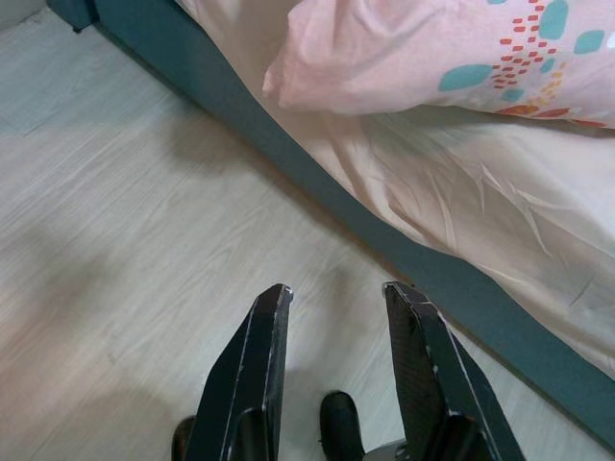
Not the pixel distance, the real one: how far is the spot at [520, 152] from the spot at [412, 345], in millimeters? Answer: ~406mm.
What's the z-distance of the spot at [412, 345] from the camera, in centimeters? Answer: ~8.8cm.
